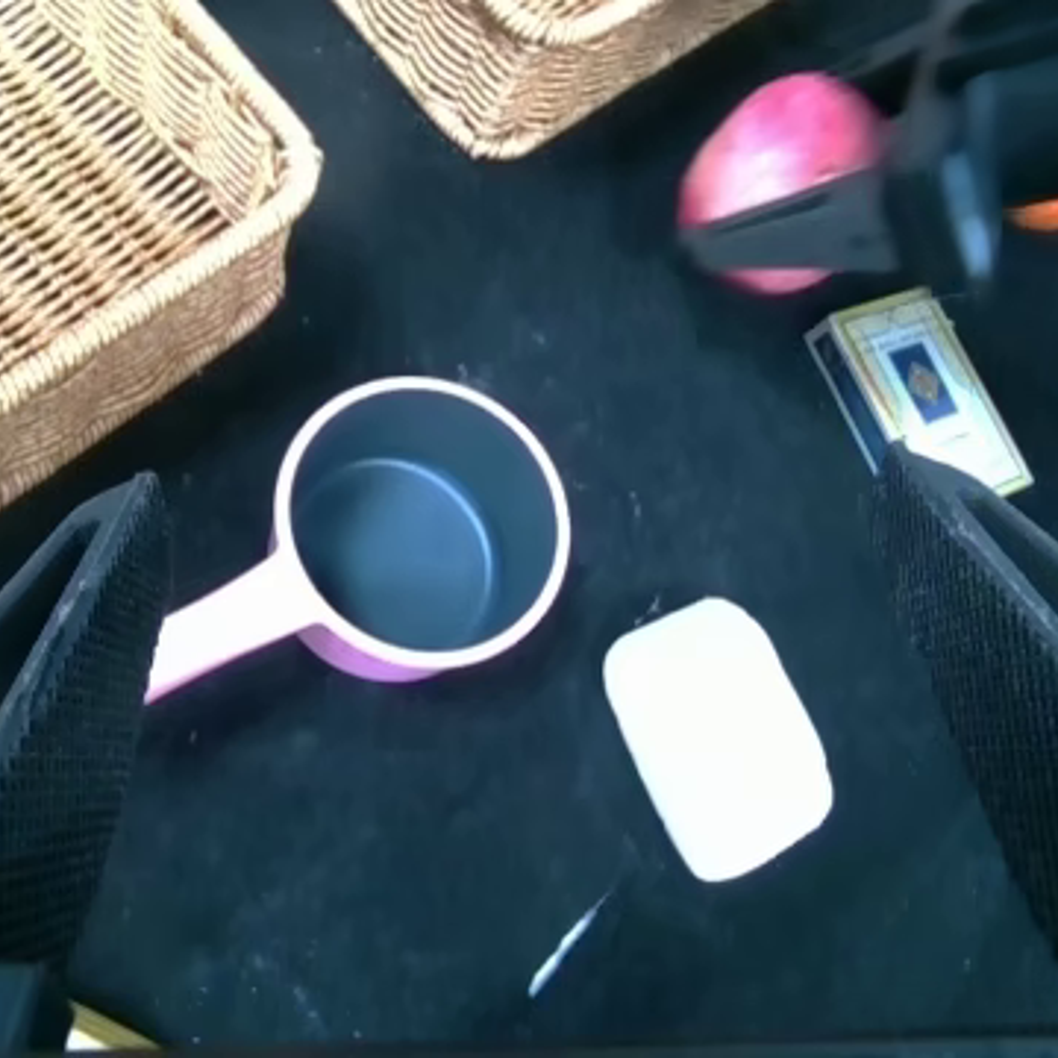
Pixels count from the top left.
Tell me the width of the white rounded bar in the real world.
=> ~6.0 cm.
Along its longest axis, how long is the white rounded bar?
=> ~8.5 cm.
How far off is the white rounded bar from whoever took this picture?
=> ~31.5 cm.
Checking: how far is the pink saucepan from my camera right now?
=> ~32.0 cm.
